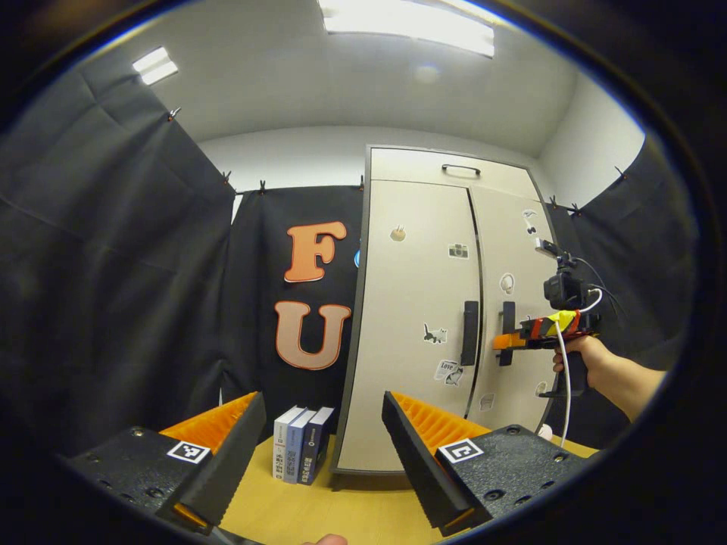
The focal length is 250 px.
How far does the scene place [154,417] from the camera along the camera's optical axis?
42.1cm

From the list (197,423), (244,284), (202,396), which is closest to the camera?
(197,423)

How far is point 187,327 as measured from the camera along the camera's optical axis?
2.329 ft

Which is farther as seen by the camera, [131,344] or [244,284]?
[244,284]

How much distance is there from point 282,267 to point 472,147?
214.2 centimetres

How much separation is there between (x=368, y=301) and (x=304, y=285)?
578 mm

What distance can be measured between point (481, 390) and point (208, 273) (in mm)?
1057

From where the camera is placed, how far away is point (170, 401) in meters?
0.52

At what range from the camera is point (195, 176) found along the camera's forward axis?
715 mm

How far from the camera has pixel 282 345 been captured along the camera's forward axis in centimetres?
95.5

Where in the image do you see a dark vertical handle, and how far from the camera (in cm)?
(470, 332), 44.6 cm

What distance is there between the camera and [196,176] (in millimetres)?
724

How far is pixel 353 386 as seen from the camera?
455 millimetres

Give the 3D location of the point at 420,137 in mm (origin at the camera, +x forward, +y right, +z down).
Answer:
(1869, 578, -1395)

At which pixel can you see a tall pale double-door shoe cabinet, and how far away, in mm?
(418, 326), 488 mm

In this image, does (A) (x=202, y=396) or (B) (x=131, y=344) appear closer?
(B) (x=131, y=344)

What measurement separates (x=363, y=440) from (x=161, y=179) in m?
1.02

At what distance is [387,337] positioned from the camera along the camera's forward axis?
1.582 feet

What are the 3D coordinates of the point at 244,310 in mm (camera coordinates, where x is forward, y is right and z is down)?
(976, -525, 196)
